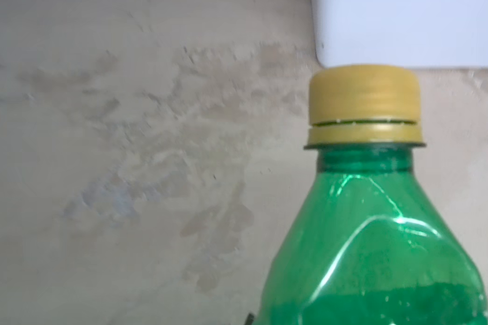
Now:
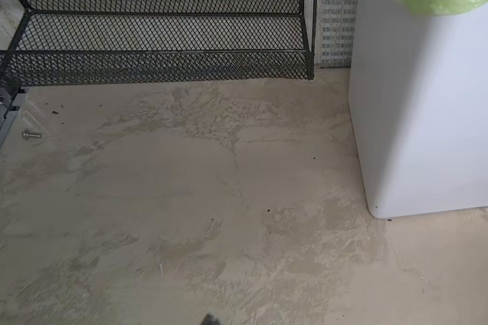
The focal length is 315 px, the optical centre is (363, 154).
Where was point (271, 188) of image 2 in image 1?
[192, 25]
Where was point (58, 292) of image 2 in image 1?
out of view
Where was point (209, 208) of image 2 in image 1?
[105, 40]
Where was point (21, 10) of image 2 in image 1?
out of view
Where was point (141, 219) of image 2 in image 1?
[11, 44]
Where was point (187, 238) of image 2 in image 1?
[72, 70]
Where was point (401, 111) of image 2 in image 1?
out of view
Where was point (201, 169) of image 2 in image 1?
out of view
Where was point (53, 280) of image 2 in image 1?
out of view
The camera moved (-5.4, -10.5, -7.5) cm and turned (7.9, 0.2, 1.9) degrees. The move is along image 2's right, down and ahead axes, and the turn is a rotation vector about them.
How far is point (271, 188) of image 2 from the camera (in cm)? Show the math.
Same point in image 1: (192, 25)
Lens distortion: small, but non-square pixels can throw off triangulation
Depth ~ 38.5 cm
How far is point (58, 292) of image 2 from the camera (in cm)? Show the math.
Same point in image 1: out of view, so can't triangulate
Depth ~ 29.5 cm
